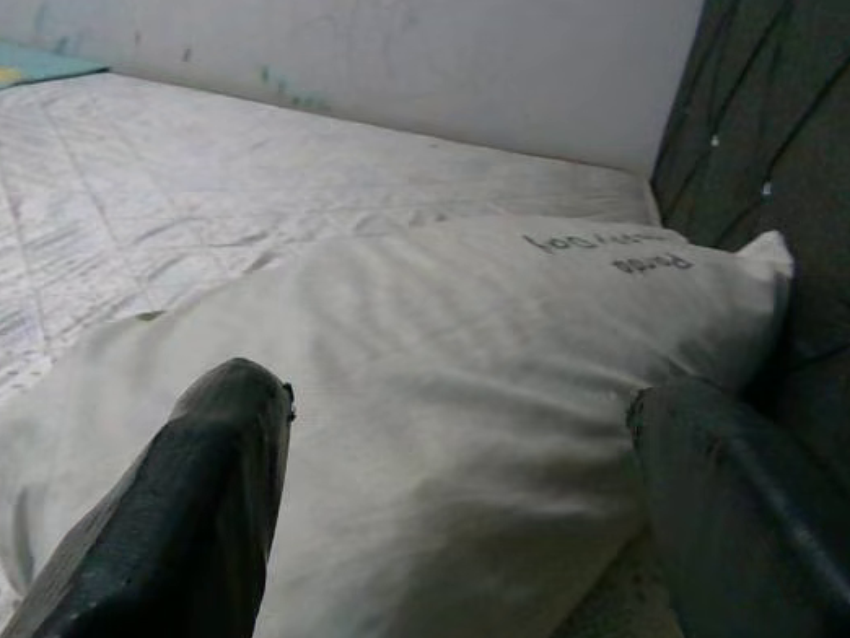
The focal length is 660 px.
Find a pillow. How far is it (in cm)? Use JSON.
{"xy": [464, 358], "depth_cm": 34.8}
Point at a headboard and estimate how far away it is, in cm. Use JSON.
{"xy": [797, 131], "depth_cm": 60.5}
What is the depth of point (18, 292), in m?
0.669
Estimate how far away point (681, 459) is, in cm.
8.6
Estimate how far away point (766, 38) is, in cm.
76.2
